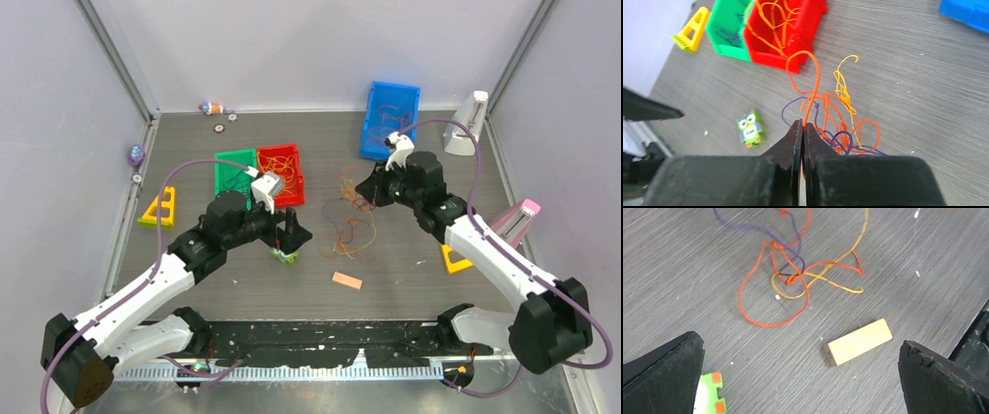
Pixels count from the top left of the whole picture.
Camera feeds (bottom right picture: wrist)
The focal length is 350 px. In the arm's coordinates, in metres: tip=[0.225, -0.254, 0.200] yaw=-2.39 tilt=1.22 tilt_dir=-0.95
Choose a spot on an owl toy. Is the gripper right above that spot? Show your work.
Owl toy: at (706, 402)
Going straight down, the gripper lands at: (732, 383)
Error right in the image ≈ -0.023 m
Error up in the image ≈ -0.018 m
Image right, in the arm's axes = (cos(yaw), sin(yaw)) = (cos(-2.39), sin(-2.39)) = (-0.731, -0.683)
Image up, in the arm's axes = (-sin(yaw), cos(yaw)) = (0.683, -0.731)
Move = error right × image right + error up × image up = -0.023 × (-0.731, -0.683) + (-0.018) × (0.683, -0.731) = (0.005, 0.029) m
Goal = tip + move = (0.225, -0.254) + (0.005, 0.029) = (0.230, -0.225) m
Distance to move = √(0.005² + 0.029²) = 0.029 m
Lined up (within 0.02 m)? 0.029 ≥ 0.02, so no
